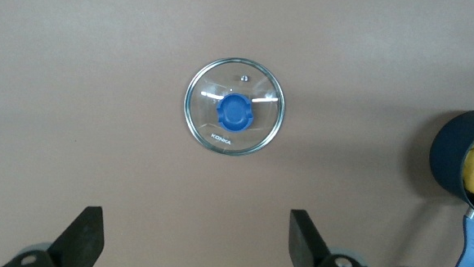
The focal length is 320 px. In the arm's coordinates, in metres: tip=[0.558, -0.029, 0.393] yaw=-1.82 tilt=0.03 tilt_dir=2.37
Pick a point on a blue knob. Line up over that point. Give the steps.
Blue knob: at (234, 110)
Spot straight below the gripper: (214, 116)
Error right in the picture ≈ 0.034 m
Error up in the picture ≈ 0.018 m
Picture right, in the arm's axes = (cos(yaw), sin(yaw)) = (cos(-1.82), sin(-1.82)) = (-0.247, -0.969)
Picture up, in the arm's axes = (-sin(yaw), cos(yaw)) = (0.969, -0.247)
Move = error right × picture right + error up × picture up = 0.034 × (-0.247, -0.969) + 0.018 × (0.969, -0.247) = (0.009, -0.037) m
Goal = tip + move = (0.558, -0.029) + (0.009, -0.037) = (0.567, -0.066) m
Length of the move = √(0.009² + (-0.037)²) = 0.038 m
Lined up already (within 0.02 m)? 0.038 ≥ 0.02, so no
